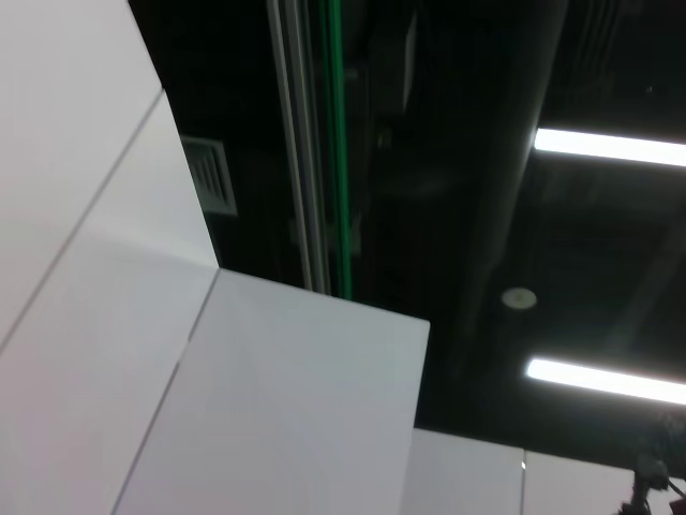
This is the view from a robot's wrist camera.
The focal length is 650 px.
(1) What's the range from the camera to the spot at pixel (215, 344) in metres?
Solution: 1.0 metres
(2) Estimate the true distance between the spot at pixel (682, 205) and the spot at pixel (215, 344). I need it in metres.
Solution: 2.5 metres
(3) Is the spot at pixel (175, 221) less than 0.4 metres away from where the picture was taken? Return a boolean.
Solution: false
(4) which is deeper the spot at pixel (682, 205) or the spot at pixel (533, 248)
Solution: the spot at pixel (533, 248)
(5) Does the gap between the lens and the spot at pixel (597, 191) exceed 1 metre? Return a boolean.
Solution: true
